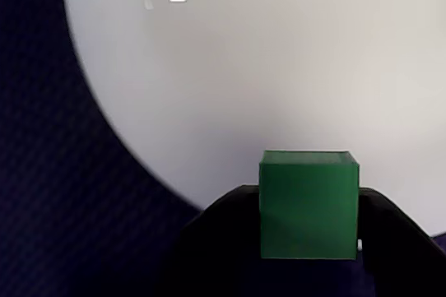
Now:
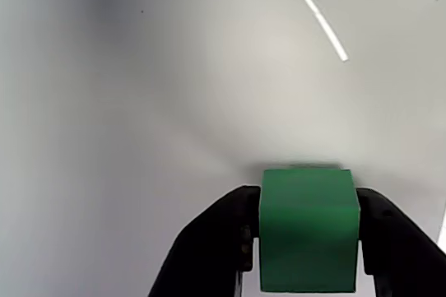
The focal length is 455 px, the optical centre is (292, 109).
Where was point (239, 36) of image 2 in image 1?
out of view
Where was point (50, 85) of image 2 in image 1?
out of view
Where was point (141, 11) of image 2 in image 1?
out of view
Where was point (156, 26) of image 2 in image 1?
out of view
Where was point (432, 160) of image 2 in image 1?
out of view
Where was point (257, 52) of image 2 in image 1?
out of view
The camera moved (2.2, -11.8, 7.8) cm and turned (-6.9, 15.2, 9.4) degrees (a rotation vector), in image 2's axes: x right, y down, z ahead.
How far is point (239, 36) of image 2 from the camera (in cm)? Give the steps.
Match in image 1: out of view, so can't triangulate
Depth by eye ≈ 10.7 cm
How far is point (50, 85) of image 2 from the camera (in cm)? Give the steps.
Match in image 1: out of view, so can't triangulate
Depth by eye ≈ 11.3 cm
